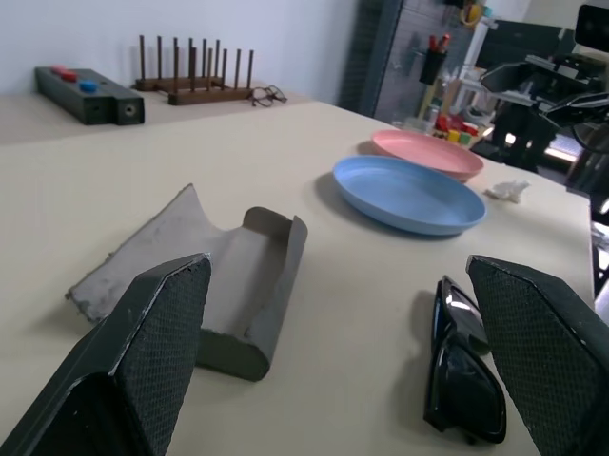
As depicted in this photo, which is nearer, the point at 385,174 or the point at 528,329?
the point at 528,329

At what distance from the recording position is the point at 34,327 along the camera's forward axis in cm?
20.9

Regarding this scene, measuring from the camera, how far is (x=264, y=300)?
256 millimetres

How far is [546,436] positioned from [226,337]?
14.9 centimetres

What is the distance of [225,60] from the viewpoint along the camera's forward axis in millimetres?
809

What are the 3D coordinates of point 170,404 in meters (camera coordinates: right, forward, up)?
(-0.027, 0.074, -0.034)

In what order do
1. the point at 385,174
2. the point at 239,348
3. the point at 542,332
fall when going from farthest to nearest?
the point at 385,174 > the point at 239,348 > the point at 542,332

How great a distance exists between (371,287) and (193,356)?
22.8 cm

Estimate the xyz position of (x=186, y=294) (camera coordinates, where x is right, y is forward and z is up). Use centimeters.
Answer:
(-2.7, 8.6, -1.4)

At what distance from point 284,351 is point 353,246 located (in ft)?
0.477

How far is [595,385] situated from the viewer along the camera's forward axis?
2.39 inches

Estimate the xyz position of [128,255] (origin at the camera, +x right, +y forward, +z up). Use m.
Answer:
(-0.114, 0.244, -0.015)

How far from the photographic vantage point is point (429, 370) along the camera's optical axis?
0.773 feet

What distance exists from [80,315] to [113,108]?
1.291 feet

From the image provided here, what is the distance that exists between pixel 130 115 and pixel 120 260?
37.1 cm

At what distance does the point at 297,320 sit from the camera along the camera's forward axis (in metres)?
0.255

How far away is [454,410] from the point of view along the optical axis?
0.201m

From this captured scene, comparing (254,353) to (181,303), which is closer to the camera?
(181,303)

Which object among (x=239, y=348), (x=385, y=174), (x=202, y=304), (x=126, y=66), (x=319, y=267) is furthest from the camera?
(x=126, y=66)

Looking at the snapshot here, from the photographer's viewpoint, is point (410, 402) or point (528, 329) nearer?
point (528, 329)

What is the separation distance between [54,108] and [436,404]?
619 millimetres

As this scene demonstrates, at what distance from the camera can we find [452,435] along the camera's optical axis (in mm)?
202

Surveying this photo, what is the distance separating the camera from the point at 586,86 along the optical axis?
0.333 meters
